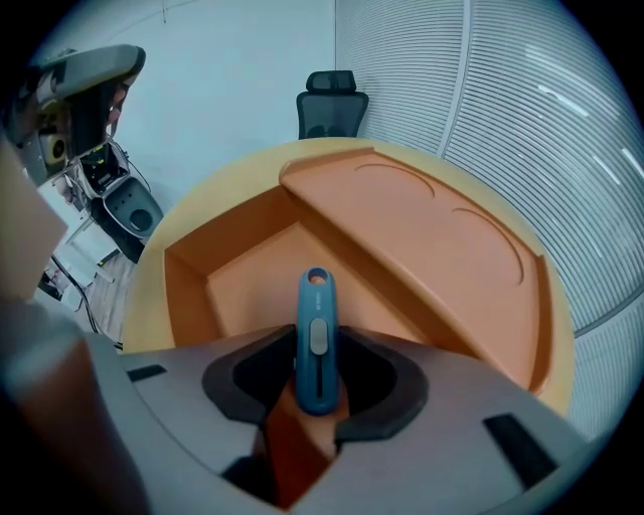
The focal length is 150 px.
pixel of the knife = <316, 342>
distance camera to pixel <447, 251> (inches) = 3.5
